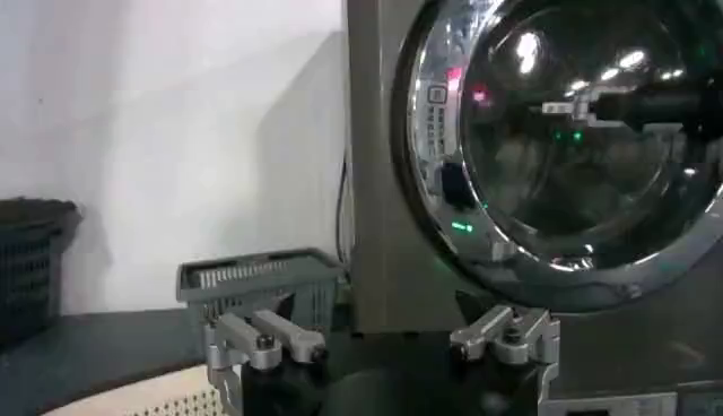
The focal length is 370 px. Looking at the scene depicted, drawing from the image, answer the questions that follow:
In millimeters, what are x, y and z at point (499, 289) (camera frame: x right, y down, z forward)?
(199, 112, 539)

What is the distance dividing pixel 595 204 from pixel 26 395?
1.160m

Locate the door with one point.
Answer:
[565,136]

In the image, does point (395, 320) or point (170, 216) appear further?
point (170, 216)

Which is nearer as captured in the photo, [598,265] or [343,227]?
[598,265]

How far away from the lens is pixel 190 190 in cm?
105.4

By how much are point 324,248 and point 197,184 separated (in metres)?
0.412

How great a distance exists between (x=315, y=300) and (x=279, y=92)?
0.580m

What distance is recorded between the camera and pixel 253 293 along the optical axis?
83.8cm

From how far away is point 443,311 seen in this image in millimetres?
563

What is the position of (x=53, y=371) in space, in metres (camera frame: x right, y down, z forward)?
(-0.723, 0.371, 0.867)

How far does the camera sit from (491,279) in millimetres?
534

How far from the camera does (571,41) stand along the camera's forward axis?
540mm

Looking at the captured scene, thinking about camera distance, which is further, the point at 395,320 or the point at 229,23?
the point at 229,23

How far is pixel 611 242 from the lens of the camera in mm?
567

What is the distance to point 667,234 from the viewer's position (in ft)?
1.766

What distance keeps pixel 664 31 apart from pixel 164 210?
1.153 metres

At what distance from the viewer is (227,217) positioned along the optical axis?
1.088m
